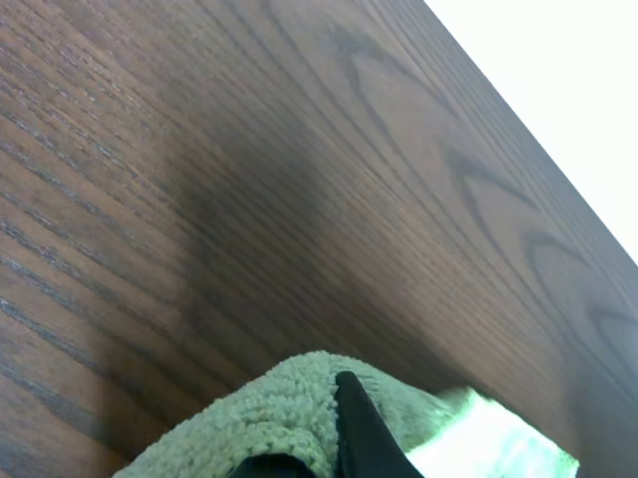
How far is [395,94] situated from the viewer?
0.276 m

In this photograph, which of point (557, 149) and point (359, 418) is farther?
point (557, 149)

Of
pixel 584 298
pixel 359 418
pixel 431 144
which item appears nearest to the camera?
pixel 359 418

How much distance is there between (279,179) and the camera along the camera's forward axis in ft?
0.689

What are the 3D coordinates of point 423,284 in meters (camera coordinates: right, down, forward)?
(0.061, 0.027, 0.254)

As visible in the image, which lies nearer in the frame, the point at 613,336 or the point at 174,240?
the point at 174,240

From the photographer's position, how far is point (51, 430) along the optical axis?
5.39 inches

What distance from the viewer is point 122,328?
156 millimetres

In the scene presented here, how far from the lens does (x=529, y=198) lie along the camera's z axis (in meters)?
0.351

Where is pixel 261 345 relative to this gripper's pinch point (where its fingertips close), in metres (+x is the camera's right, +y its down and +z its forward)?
(-0.024, 0.012, 0.091)

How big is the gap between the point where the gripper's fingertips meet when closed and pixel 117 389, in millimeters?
91

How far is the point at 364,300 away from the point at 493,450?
12.6 centimetres

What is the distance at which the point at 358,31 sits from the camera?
26.8cm

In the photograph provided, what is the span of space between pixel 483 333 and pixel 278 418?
234mm

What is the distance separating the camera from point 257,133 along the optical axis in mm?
208

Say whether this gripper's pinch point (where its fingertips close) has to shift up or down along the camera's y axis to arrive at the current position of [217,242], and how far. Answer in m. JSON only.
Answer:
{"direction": "up", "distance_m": 0.033}

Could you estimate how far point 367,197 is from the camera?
0.242m

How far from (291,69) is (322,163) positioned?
53mm

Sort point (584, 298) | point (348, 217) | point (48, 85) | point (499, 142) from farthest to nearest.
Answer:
1. point (584, 298)
2. point (499, 142)
3. point (348, 217)
4. point (48, 85)

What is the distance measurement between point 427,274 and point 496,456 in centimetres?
11.6

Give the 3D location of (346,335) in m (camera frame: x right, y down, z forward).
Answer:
(0.013, 0.048, 0.214)

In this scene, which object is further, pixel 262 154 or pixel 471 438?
pixel 471 438

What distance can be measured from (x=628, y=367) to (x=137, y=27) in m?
0.467

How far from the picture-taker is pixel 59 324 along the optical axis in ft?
0.472

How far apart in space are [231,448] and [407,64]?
28.1 centimetres

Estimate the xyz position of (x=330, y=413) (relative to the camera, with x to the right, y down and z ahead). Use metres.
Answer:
(0.002, 0.031, 0.077)

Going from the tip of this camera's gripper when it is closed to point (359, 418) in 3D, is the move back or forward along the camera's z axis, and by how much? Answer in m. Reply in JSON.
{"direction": "back", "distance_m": 0.024}
